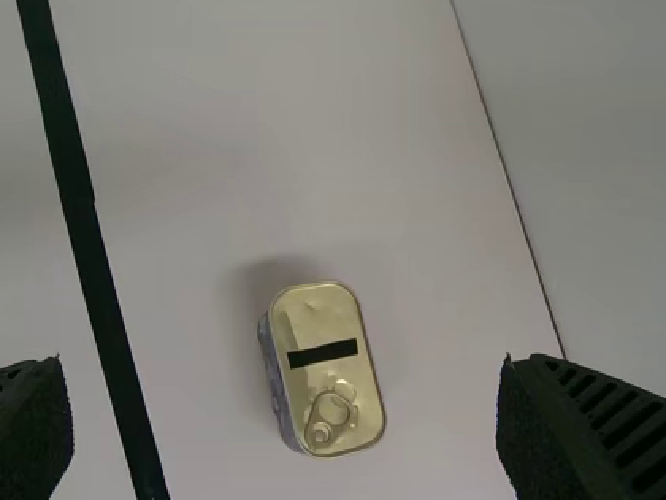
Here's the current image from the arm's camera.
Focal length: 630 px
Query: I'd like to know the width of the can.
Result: Roughly 2.4 inches.
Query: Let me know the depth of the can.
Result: Roughly 14.3 inches.
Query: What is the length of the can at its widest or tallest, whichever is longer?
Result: Roughly 3.9 inches.
